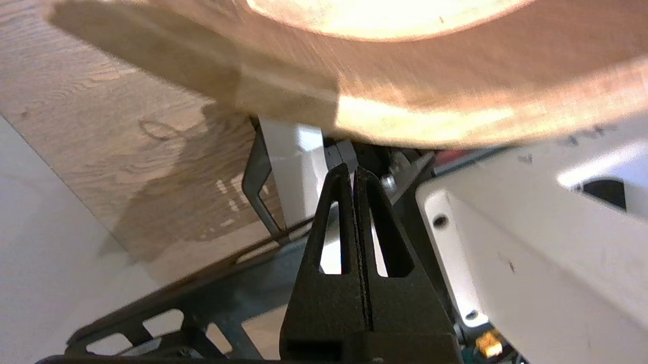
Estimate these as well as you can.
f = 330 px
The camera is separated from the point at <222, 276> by 0.247 m.
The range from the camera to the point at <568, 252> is 0.149 m.
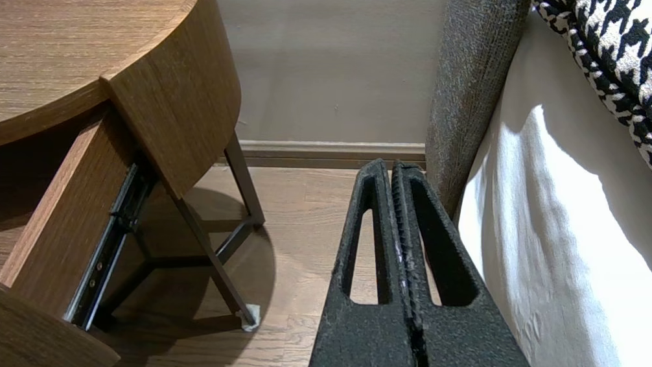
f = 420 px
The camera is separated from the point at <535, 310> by 0.327 m.
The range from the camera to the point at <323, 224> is 1.097 m.
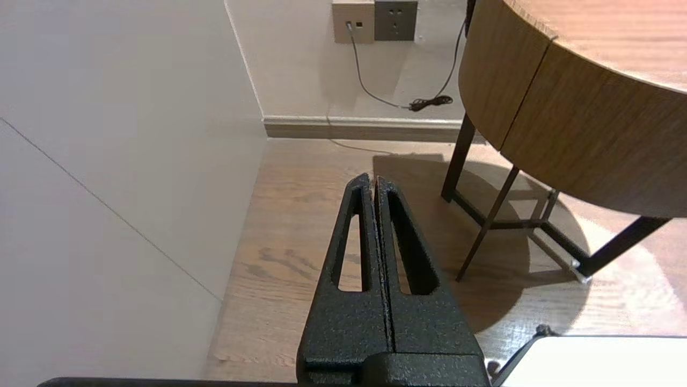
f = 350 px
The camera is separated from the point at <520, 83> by 0.358 m.
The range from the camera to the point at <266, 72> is 0.892 m.
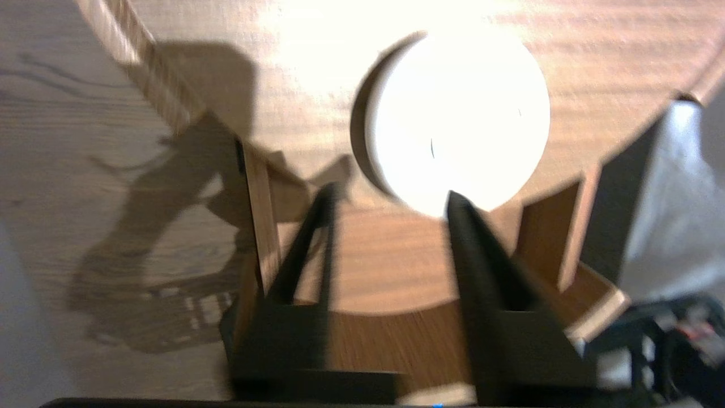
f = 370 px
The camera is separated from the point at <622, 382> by 0.494 m.
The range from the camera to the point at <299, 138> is 0.199 m.
